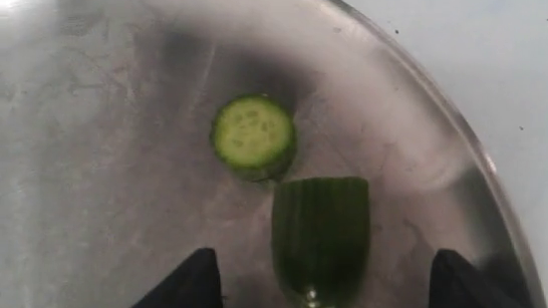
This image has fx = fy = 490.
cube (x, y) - can't see any cube
